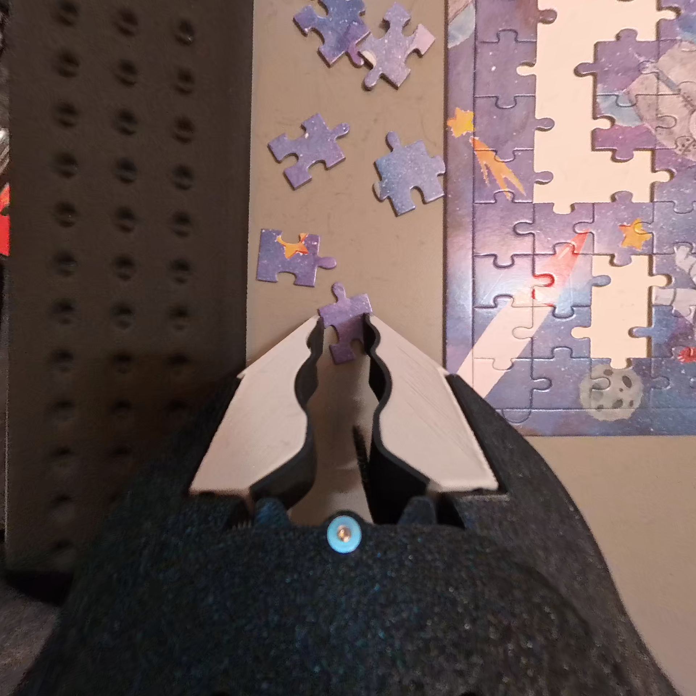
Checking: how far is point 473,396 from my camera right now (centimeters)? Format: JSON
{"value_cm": 8.7}
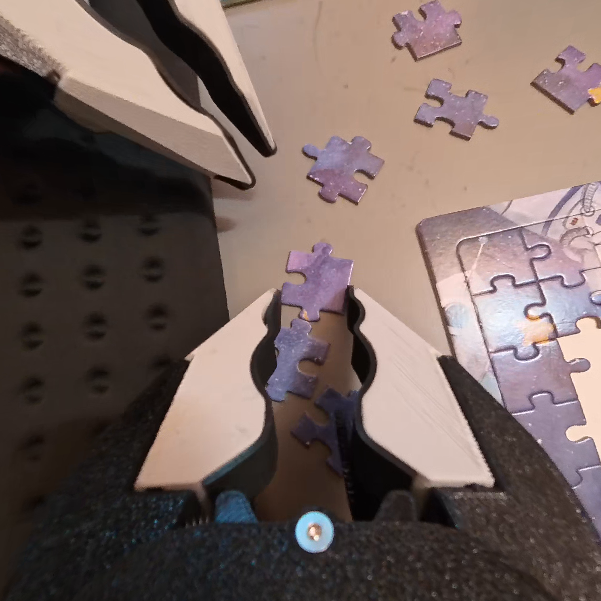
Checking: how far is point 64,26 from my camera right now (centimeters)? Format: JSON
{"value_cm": 9.5}
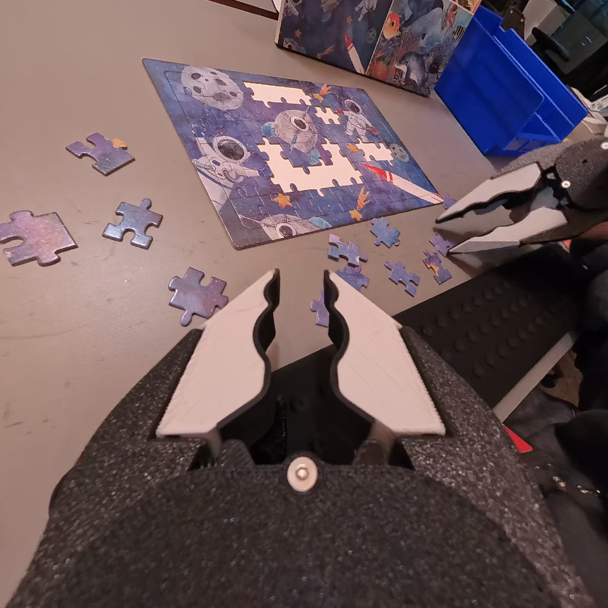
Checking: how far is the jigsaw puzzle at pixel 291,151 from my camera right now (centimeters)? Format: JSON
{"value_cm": 27.6}
